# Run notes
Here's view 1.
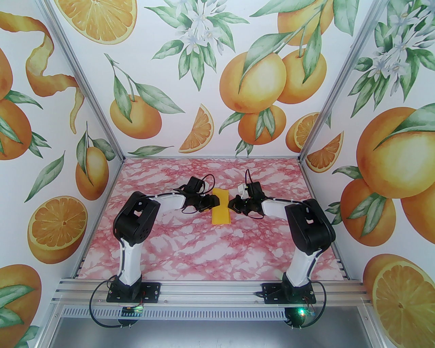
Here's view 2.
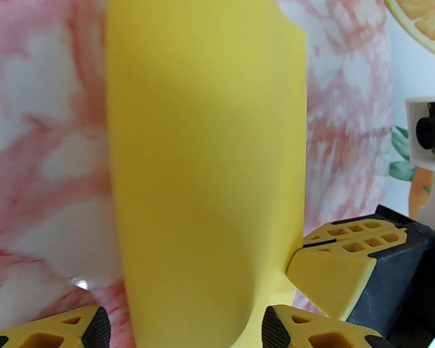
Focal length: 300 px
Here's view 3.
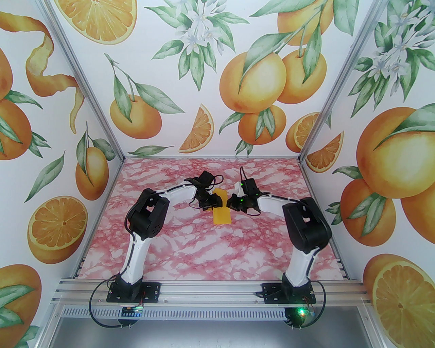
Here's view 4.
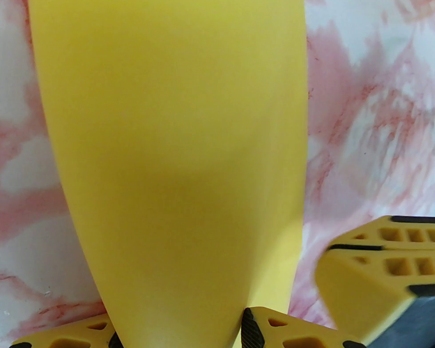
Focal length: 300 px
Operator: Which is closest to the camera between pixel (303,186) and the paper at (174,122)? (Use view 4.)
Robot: paper at (174,122)
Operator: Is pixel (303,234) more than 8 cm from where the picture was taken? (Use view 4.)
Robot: Yes
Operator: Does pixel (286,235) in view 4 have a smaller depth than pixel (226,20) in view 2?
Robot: No
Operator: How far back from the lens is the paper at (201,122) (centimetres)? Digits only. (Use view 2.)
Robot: 6.5
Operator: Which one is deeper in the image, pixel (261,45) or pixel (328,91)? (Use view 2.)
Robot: pixel (328,91)
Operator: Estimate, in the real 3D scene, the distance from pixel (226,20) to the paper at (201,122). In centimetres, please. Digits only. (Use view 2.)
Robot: 2.5
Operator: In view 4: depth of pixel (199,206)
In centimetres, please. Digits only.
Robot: 7.1
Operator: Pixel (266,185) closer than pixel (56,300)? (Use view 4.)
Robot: No
